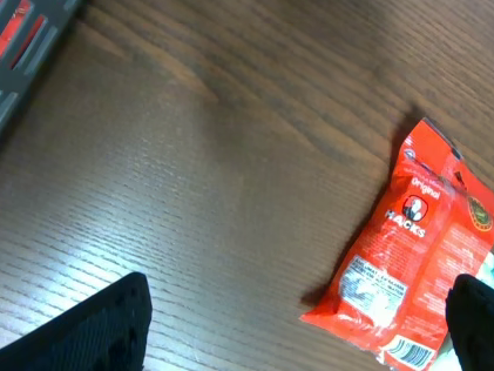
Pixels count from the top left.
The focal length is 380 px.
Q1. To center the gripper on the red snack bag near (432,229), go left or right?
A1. Right.

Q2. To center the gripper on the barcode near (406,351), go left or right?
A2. Right.

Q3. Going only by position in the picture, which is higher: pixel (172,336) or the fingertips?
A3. In the picture, the fingertips appear higher than pixel (172,336).

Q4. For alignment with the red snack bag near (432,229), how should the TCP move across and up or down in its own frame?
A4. To line the gripper up with the red snack bag near (432,229) in its own frame, it should move 95 millimetres right and 87 millimetres down.

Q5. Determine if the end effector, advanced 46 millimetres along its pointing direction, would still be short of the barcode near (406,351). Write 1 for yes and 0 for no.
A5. 1

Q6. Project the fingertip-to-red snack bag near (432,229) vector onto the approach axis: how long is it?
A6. The red snack bag near (432,229) is 145 millimetres ahead.

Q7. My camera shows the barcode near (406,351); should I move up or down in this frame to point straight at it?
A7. I'd say down.

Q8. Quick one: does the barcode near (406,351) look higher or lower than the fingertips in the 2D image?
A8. In the 2D image, the barcode near (406,351) appears lower than the fingertips.

